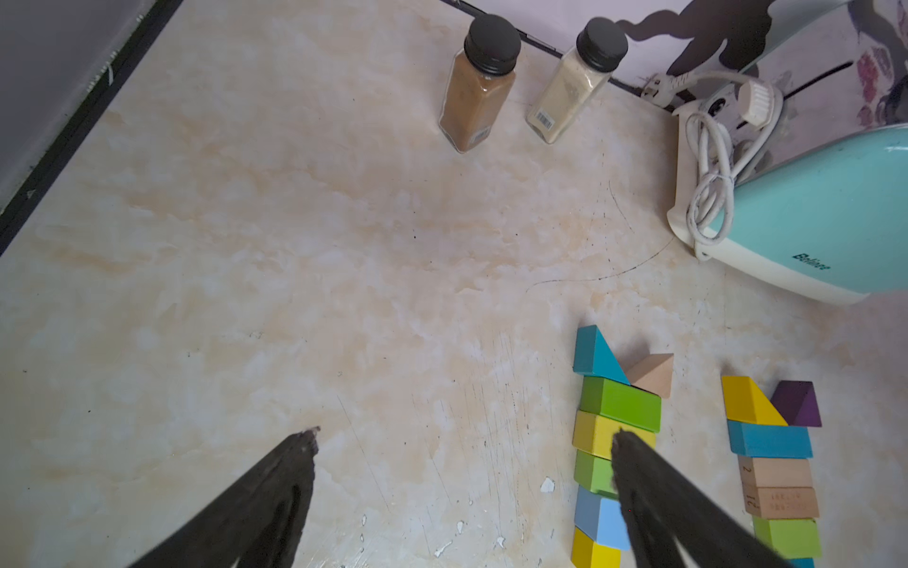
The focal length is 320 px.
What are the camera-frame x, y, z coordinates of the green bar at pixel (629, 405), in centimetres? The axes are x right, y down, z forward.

(14.9, 10.8, 27.4)

